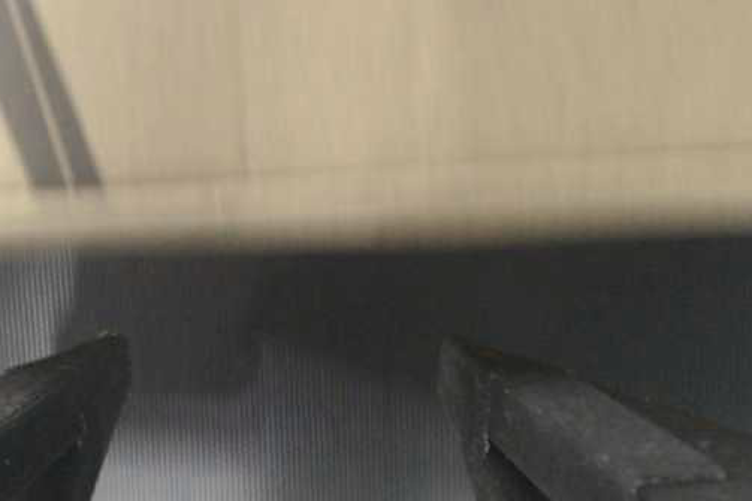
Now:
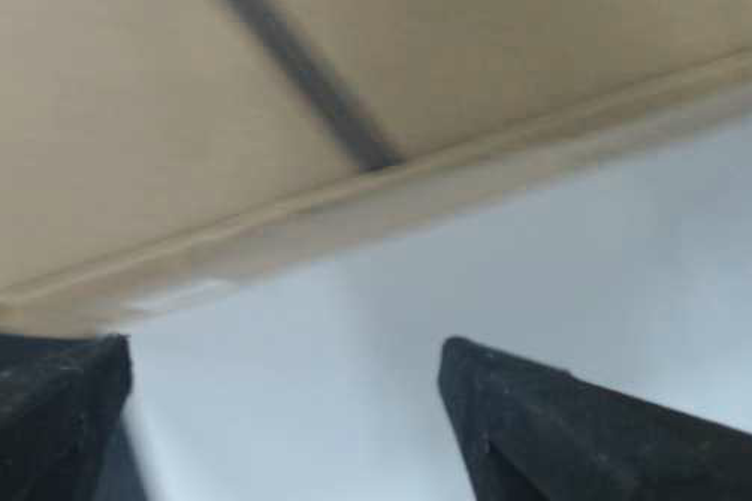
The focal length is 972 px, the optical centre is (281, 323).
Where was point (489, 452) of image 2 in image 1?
on the gripper
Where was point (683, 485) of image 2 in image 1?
on the gripper
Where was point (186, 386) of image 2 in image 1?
out of view
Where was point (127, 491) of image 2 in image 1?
out of view
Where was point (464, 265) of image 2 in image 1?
out of view
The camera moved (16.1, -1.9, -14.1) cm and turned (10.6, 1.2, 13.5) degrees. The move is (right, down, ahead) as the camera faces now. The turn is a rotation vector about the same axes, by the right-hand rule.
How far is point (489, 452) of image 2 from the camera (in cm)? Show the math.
Match in image 1: it moves with the camera, so can't triangulate
Depth ≈ 14.2 cm
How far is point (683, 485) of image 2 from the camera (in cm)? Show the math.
Match in image 1: it moves with the camera, so can't triangulate
Depth ≈ 9.2 cm
